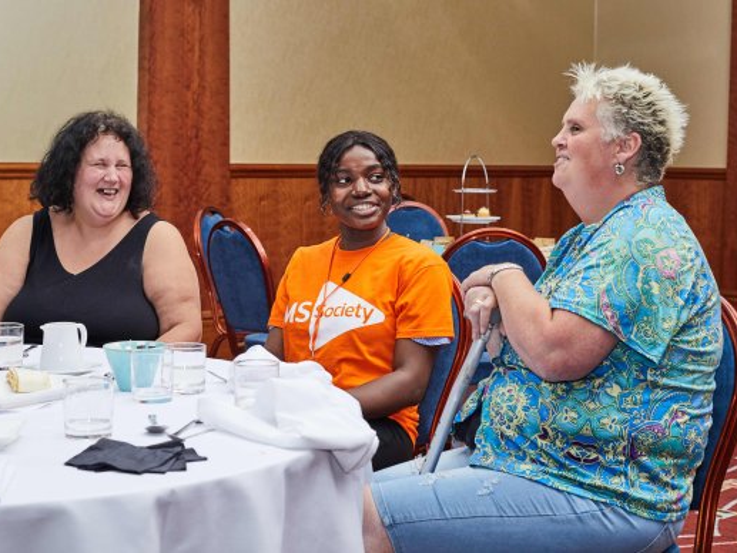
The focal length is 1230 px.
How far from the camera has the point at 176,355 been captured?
2384 mm

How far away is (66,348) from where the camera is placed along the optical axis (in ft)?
8.20

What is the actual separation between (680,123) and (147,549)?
1312mm

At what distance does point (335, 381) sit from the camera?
279cm

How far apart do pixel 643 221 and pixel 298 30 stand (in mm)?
5484

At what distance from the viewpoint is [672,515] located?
216 cm

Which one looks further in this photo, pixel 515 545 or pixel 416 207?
pixel 416 207

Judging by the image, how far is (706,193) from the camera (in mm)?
8622

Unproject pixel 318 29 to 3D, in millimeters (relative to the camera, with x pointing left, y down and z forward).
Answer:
(306, -1515, 7529)

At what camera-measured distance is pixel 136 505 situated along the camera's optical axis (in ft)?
5.37

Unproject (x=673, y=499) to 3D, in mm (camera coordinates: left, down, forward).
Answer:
(-533, 390, 2153)

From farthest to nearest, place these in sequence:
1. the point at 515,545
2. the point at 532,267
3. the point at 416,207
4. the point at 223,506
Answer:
the point at 416,207 > the point at 532,267 > the point at 515,545 > the point at 223,506

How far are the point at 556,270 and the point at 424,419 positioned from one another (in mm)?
625

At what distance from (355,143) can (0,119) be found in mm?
3476

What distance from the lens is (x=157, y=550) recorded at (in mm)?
1665

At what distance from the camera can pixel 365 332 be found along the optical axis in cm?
277

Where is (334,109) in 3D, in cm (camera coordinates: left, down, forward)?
(21, -104, 761)

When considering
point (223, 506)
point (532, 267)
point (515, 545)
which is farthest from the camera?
point (532, 267)

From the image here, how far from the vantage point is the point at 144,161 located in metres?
3.51

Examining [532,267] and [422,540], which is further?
[532,267]

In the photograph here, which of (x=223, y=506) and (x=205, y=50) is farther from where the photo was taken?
(x=205, y=50)

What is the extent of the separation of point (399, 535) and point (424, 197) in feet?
20.2

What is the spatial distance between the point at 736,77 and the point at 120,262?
20.0ft
